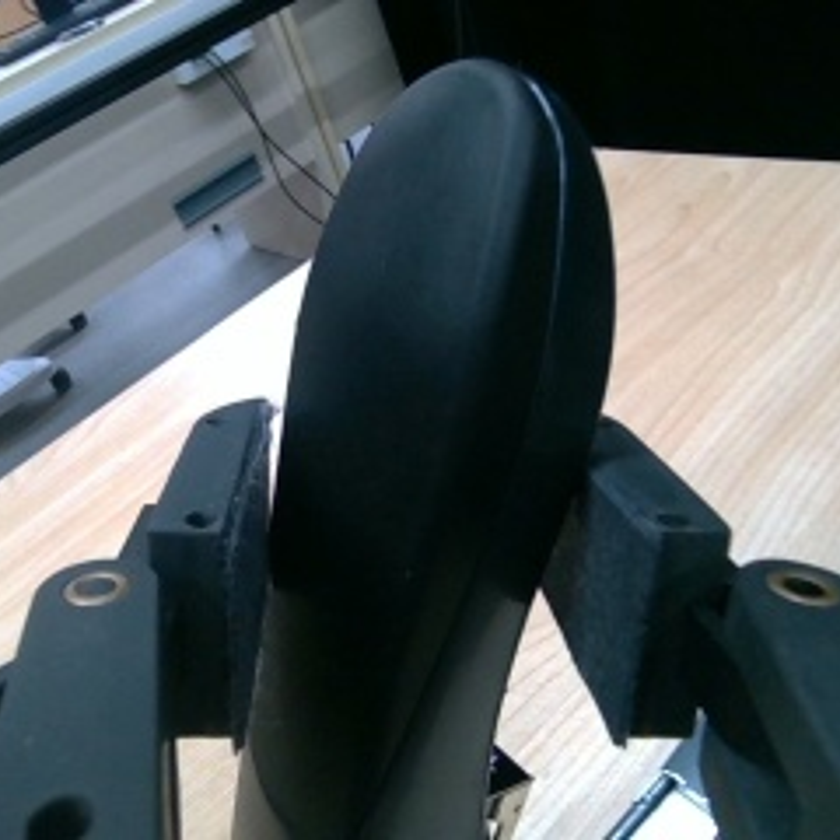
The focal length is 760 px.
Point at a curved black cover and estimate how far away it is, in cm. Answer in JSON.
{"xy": [460, 309], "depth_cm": 7.7}
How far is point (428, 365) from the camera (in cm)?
7.9
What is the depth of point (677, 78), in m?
1.296
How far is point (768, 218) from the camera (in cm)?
43.7
